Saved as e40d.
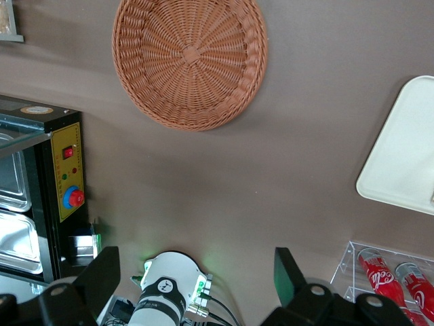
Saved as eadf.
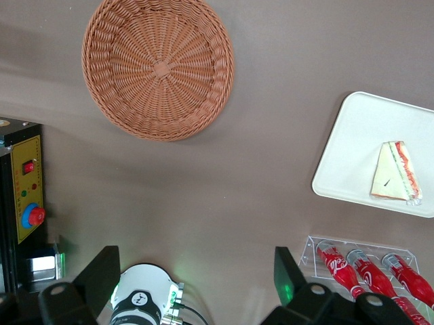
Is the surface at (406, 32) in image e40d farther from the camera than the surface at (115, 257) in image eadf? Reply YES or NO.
YES
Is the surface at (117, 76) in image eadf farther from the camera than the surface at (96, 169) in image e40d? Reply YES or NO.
NO
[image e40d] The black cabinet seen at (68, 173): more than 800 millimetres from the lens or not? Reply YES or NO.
NO
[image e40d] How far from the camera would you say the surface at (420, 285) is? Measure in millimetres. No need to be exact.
581 millimetres
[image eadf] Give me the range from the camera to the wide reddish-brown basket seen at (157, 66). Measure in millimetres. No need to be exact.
551 millimetres
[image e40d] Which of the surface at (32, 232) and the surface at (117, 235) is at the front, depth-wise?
the surface at (32, 232)
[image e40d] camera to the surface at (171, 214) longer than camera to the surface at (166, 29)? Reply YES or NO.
YES
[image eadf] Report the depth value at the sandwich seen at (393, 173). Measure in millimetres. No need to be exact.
604 millimetres
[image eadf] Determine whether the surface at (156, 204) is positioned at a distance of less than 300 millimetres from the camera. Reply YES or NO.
NO
